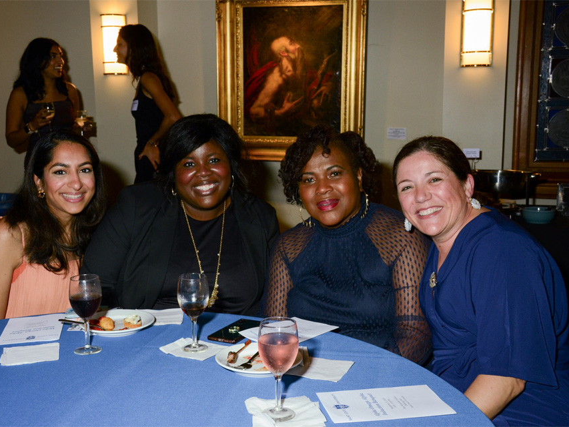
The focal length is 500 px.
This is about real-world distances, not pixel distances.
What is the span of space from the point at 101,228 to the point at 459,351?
5.15 feet

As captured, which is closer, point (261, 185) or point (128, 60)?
point (128, 60)

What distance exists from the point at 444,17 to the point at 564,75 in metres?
1.39

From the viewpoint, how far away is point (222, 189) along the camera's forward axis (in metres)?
2.40

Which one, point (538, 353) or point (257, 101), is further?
point (257, 101)

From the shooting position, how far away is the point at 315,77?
5449mm

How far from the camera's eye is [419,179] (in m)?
1.70

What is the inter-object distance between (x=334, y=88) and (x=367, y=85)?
1.20 feet

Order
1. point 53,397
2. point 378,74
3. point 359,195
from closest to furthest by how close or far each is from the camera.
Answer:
point 53,397, point 359,195, point 378,74

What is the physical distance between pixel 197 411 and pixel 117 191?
4.70 m

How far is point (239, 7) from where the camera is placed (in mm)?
5507

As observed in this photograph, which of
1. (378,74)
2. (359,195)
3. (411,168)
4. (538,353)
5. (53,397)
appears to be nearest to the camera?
(53,397)

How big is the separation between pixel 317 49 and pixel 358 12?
56 cm

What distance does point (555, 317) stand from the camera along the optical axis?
1.50 m

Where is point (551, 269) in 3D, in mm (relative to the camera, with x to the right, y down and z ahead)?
(794, 167, 1514)

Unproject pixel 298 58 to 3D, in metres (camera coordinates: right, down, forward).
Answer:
(0.15, -1.69, 5.48)

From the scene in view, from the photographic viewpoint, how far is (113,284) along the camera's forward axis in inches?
88.0

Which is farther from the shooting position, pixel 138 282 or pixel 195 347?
pixel 138 282

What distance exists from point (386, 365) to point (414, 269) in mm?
659

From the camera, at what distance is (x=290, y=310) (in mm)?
2120

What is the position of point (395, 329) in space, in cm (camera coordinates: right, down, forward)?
(42, 43, 189)

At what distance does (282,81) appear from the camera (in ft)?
18.2

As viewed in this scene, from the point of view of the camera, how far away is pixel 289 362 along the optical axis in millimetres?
1088
